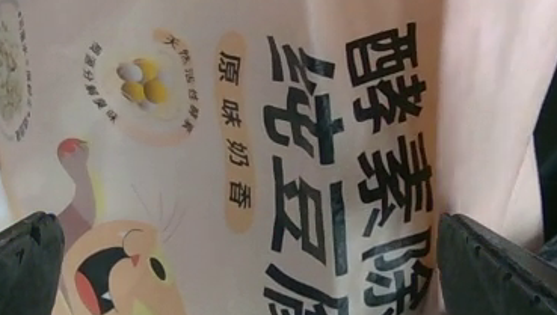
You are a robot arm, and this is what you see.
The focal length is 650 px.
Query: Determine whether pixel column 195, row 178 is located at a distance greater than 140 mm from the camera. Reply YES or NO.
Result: YES
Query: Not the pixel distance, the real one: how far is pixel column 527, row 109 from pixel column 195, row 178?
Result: About 86 mm
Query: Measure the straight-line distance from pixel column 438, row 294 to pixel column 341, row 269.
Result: About 27 mm
